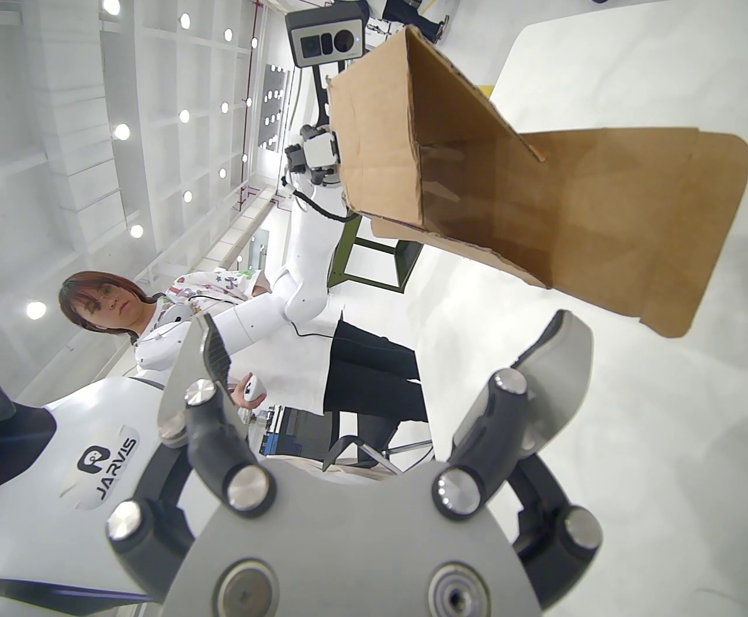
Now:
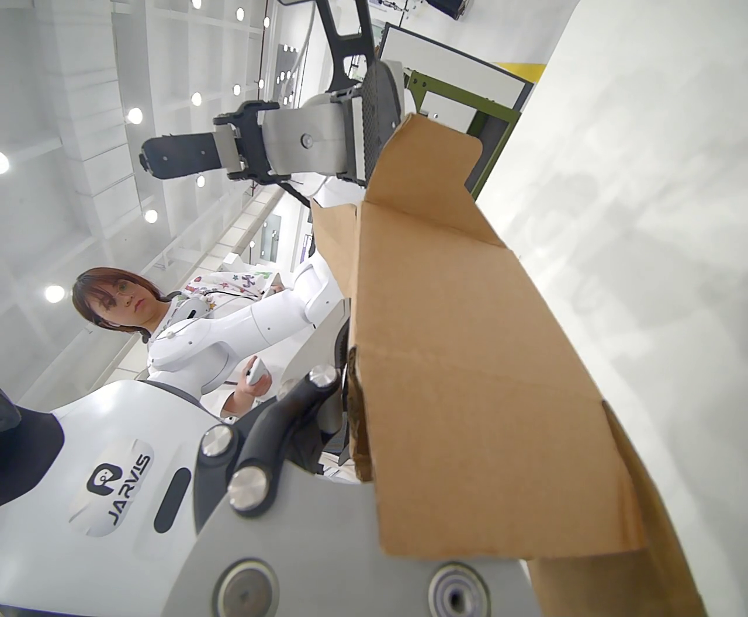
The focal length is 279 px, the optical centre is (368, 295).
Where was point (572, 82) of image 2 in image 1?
[509, 106]
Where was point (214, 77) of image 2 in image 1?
[202, 95]
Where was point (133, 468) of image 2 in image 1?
[120, 450]
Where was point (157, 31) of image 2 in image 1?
[145, 50]
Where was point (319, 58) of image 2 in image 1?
[306, 78]
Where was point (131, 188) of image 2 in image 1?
[116, 203]
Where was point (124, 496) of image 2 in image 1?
[111, 474]
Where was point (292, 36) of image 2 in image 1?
[279, 57]
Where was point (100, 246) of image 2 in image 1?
[83, 262]
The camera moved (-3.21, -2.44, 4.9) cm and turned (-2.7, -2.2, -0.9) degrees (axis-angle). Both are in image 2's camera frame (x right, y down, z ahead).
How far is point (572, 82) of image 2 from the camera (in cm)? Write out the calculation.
Match in image 1: (509, 106)
Lens distortion: too large to triangulate
Estimated depth ~ 33.9 cm
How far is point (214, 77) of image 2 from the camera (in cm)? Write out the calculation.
Match in image 1: (202, 95)
Lens distortion: too large to triangulate
Estimated depth ~ 483.0 cm
